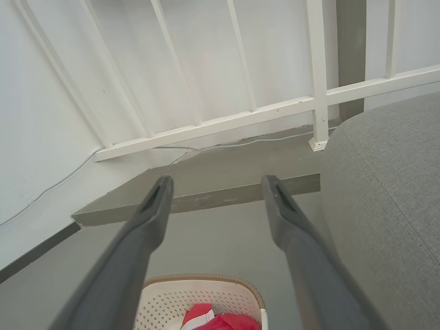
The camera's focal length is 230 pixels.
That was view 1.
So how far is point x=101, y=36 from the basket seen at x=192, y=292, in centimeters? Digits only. 71.0
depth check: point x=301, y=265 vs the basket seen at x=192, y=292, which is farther basket seen at x=192, y=292
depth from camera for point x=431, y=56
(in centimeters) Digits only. 66.5
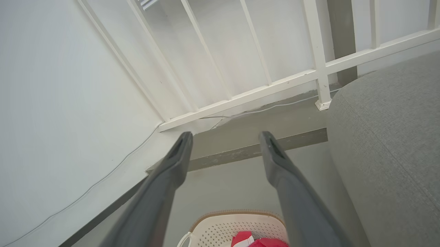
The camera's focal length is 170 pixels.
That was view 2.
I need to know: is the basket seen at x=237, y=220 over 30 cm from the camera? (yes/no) yes
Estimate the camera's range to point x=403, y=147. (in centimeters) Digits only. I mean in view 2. 21.2
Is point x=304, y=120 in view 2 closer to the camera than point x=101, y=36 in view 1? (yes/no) no
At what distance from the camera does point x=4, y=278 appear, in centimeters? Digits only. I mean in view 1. 76.9
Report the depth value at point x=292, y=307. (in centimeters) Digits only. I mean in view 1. 45.4
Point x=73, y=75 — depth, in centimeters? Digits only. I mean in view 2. 69.8
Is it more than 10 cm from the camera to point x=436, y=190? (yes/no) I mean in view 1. yes
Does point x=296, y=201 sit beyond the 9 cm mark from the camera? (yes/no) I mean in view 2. no
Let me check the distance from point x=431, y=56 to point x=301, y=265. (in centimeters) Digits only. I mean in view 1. 92.2
